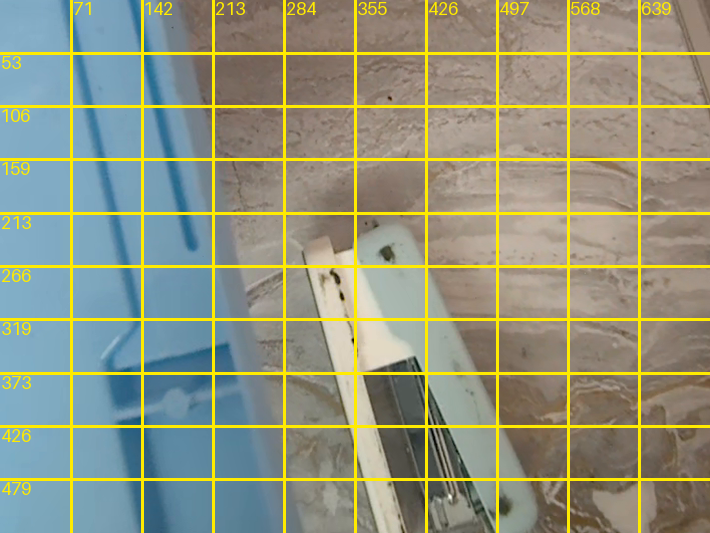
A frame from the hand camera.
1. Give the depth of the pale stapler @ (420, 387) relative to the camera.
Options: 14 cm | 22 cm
22 cm
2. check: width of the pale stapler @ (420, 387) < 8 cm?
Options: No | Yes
Yes
